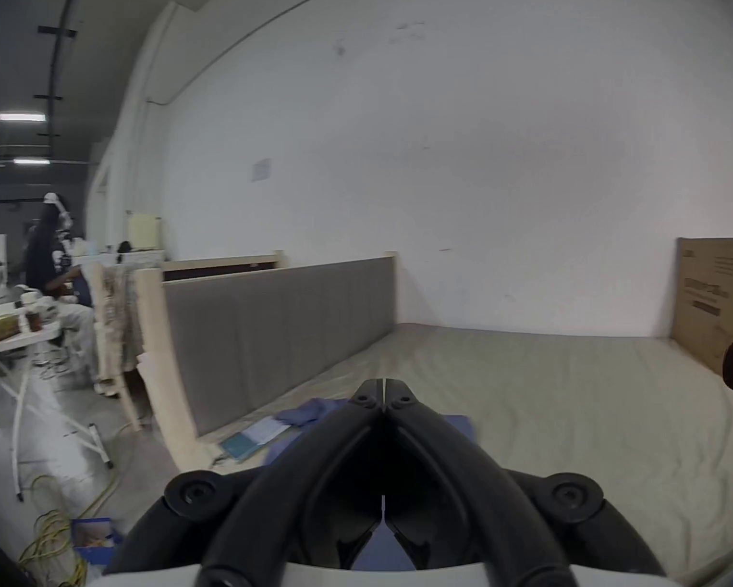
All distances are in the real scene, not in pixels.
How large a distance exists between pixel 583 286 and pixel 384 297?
0.97 meters

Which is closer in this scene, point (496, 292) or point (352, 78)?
point (496, 292)

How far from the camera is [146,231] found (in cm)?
280.0

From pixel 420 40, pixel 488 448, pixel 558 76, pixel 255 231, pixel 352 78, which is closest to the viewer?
pixel 488 448

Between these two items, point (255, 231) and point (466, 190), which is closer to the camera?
point (466, 190)

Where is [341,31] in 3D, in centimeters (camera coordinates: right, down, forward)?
(-22.5, -188.0, 135.9)

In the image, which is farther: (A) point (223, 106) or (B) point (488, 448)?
(A) point (223, 106)

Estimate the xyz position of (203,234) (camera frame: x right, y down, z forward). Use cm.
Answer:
(-165.9, -55.0, 241.5)

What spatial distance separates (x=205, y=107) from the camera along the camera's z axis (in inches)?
88.46

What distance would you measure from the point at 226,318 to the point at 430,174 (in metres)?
1.17

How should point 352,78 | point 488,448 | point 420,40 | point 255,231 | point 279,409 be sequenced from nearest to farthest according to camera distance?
point 488,448 < point 279,409 < point 420,40 < point 352,78 < point 255,231

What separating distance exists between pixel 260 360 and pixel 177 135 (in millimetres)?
3718

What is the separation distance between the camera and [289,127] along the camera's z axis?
1680 mm

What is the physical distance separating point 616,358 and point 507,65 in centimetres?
148.9

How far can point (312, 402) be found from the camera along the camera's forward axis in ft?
2.20

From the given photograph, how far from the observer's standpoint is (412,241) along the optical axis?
139.9cm

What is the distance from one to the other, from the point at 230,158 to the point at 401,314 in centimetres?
199.9

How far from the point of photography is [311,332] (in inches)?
33.22

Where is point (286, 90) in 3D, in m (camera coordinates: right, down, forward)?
(-0.658, -1.539, 1.661)

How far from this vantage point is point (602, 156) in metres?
0.84

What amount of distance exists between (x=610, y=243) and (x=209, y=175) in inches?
124.41

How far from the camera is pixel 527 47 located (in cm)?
86.1

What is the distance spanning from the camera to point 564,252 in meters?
1.03
